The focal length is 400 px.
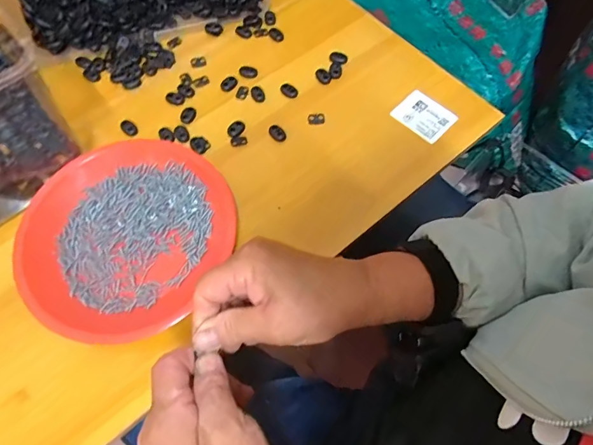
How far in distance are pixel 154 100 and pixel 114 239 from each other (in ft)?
0.56

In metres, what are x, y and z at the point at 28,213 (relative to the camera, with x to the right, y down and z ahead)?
(-0.252, -0.009, 0.378)

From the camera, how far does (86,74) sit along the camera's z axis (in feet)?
1.56

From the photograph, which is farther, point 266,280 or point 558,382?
point 266,280

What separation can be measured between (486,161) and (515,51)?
0.790ft

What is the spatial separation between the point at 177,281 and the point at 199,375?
126 millimetres

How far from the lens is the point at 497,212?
0.31 meters

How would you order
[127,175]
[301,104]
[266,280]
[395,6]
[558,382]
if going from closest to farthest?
[558,382] → [266,280] → [127,175] → [301,104] → [395,6]

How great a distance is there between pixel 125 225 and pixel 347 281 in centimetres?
23.7

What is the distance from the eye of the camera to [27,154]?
42.3 cm

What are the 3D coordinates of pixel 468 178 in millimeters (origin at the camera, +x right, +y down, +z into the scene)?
(417, -106, 977)

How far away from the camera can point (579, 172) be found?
32.05 inches

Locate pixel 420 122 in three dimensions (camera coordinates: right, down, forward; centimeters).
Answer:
(13.6, -11.0, 44.2)

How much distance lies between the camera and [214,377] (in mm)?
253

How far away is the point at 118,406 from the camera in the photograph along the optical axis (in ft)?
1.16

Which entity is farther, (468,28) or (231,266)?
(468,28)

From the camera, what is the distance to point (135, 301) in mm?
362

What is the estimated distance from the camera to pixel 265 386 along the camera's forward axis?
0.41 metres

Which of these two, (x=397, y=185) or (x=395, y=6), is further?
(x=395, y=6)

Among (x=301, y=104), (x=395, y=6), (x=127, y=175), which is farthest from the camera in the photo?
(x=395, y=6)

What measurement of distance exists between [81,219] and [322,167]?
0.25m

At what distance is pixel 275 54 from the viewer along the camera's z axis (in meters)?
0.49

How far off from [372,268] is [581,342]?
122 millimetres
